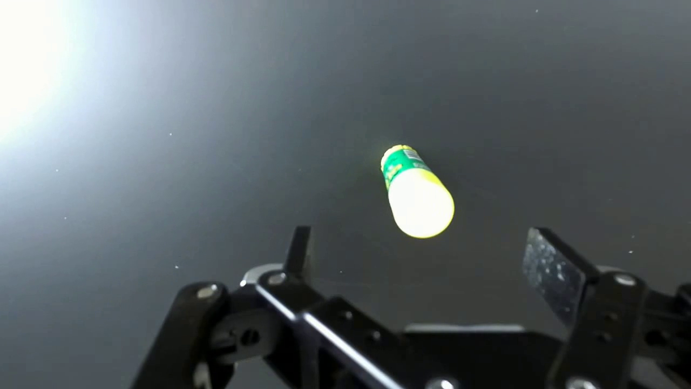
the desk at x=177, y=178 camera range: 31.6 cm
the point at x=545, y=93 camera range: 29.2 cm
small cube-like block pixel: Not in this picture
